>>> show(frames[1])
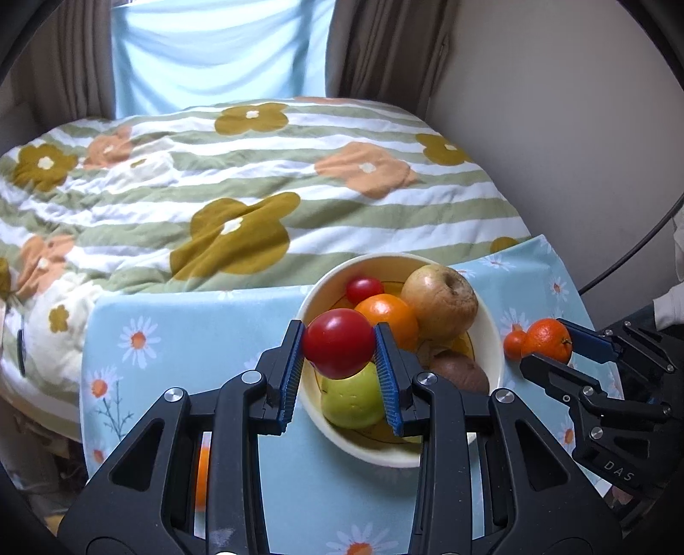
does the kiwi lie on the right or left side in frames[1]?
Right
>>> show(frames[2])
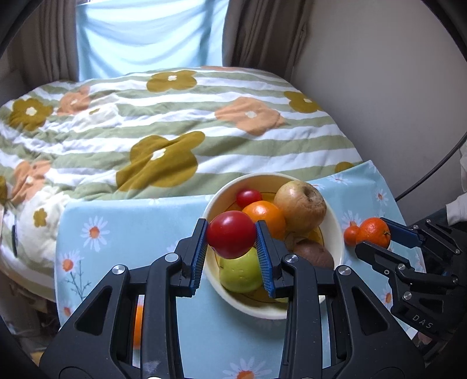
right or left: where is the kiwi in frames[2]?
Right
